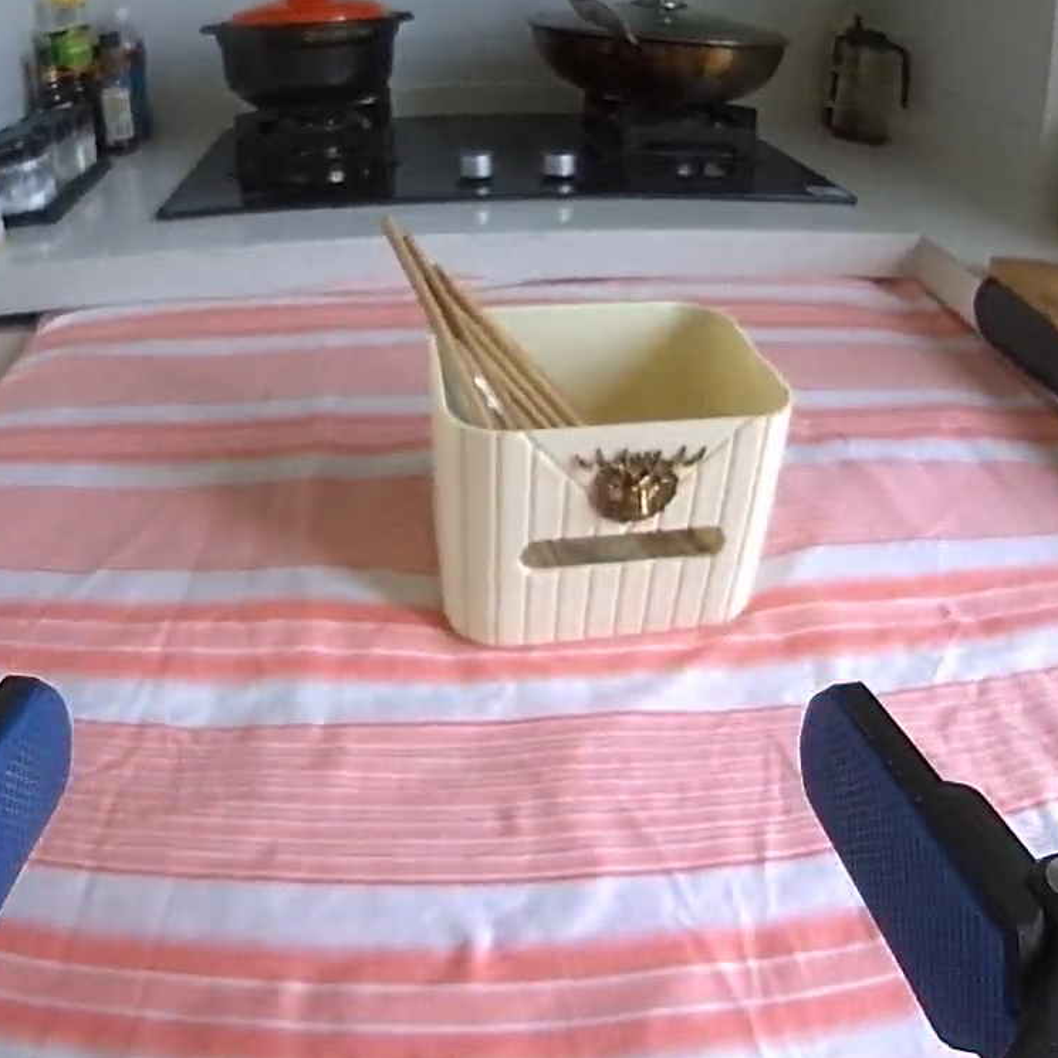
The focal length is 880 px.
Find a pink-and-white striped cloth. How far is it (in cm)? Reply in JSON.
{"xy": [378, 911], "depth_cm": 30.0}
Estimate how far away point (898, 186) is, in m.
0.947
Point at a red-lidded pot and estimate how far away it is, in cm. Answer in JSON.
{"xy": [314, 44], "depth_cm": 89.8}
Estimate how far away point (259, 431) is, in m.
0.594
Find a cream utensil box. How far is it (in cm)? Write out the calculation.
Pixel: (615, 526)
Endpoints: (433, 479), (779, 465)
Apparent span = √((779 − 433)² + (479 − 465)²) = 346 px
True span ≈ 15.8 cm
Depth = focal length × true span ÷ apparent span = 880 × 15.8 ÷ 346 = 40.2 cm
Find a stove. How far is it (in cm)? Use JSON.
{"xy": [354, 154], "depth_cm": 97.3}
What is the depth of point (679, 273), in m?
0.798
